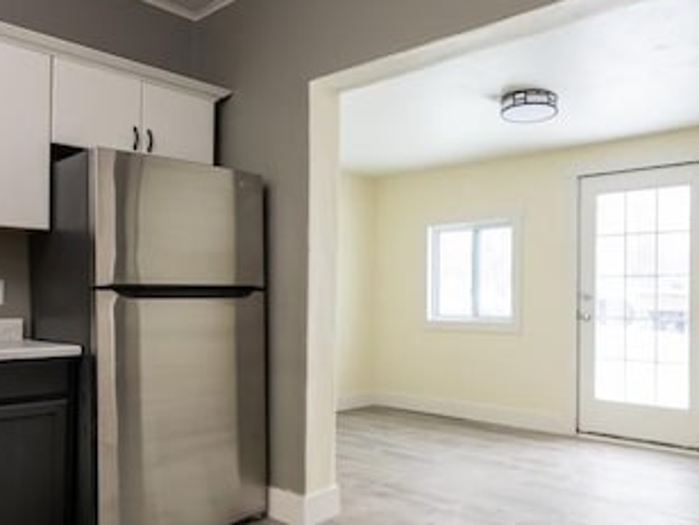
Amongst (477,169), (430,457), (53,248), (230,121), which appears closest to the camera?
(53,248)

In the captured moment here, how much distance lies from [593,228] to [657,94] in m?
1.50

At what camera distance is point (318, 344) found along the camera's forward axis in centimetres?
308

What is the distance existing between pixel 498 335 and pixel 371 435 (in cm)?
147

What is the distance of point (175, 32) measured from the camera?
149 inches

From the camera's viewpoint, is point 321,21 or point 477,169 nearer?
point 321,21

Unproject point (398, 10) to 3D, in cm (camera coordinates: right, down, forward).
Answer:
(22, -104, 269)

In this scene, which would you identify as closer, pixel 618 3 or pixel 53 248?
pixel 618 3

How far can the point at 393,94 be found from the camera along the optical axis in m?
4.00

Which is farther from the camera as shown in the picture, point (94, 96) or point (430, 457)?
point (430, 457)

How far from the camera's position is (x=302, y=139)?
311 cm

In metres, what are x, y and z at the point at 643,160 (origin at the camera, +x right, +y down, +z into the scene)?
(2.27, -0.78, 4.72)

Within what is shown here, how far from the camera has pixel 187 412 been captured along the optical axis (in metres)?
2.85

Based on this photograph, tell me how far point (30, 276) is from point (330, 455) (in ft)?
5.31

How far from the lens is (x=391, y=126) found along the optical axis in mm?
4740

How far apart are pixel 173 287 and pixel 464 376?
147 inches

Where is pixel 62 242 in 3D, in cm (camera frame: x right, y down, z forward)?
(-118, -8, 288)

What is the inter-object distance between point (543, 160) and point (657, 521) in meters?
3.24

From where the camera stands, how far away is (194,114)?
135 inches

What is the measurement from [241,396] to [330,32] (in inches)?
67.8

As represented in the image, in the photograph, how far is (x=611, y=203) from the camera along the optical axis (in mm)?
4972

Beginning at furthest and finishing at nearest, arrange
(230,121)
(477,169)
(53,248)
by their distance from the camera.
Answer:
(477,169) > (230,121) > (53,248)

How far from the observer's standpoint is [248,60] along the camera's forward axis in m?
3.45
